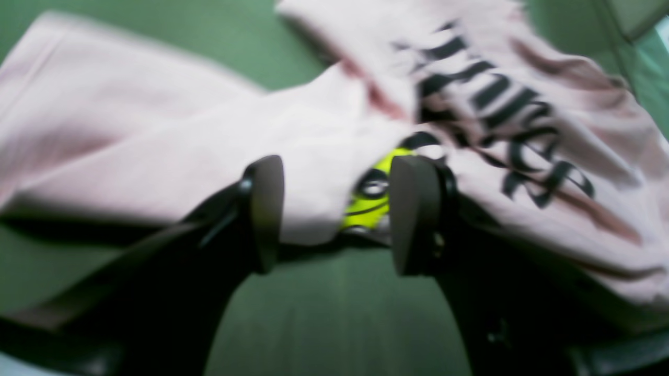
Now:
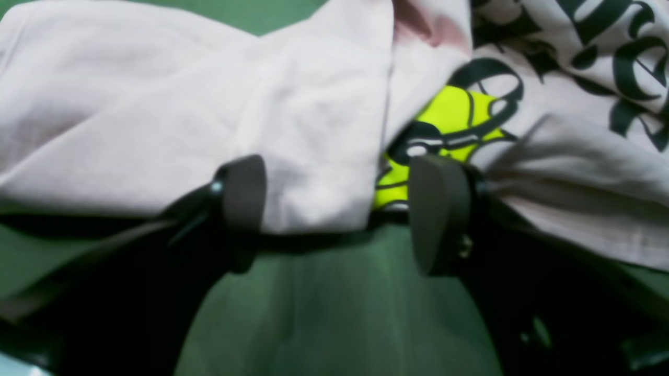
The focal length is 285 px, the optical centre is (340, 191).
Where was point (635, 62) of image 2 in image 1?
[524, 146]
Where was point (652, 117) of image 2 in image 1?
[536, 184]
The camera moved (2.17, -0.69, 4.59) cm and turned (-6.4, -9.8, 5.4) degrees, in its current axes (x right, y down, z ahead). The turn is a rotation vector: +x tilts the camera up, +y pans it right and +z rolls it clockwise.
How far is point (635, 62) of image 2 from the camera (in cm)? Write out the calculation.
Same point in image 1: (524, 146)
Lens distortion: too large to triangulate
Depth ≈ 16.9 cm
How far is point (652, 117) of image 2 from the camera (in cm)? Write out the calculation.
Same point in image 1: (536, 184)
Lens distortion: too large to triangulate
Depth ≈ 17.0 cm
